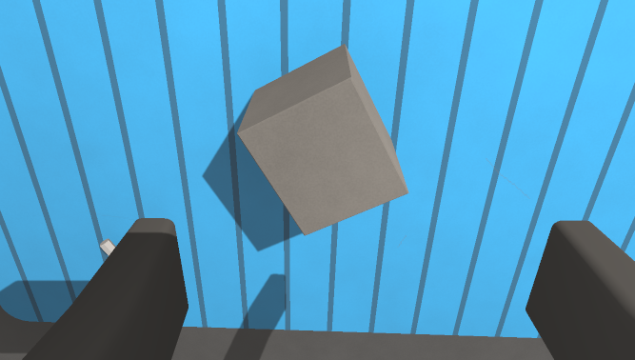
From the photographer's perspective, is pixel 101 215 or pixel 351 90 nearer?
pixel 351 90

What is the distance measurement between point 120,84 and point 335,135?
109 millimetres

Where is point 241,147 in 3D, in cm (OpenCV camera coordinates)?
(-3.7, -1.6, 21.1)

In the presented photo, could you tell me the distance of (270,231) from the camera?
9.33 inches

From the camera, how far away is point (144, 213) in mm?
232

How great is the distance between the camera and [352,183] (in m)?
0.16

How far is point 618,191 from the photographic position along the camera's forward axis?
0.727ft

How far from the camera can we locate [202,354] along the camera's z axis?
29.1 cm

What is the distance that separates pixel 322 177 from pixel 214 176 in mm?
79

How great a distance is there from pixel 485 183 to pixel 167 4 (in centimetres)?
17.1

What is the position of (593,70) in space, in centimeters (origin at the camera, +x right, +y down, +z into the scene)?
(12.1, -4.8, 19.0)

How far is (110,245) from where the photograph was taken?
0.782 feet

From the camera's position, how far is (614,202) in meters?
0.23

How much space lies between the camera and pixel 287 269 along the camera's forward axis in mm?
250

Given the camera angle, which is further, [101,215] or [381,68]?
[101,215]

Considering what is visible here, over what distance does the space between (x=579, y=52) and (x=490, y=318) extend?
0.529 feet

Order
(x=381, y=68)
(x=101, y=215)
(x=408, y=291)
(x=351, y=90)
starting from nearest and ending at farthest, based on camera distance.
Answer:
1. (x=351, y=90)
2. (x=381, y=68)
3. (x=101, y=215)
4. (x=408, y=291)

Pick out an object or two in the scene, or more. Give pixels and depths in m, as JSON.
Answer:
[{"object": "block", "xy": [322, 143], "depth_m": 0.155}]
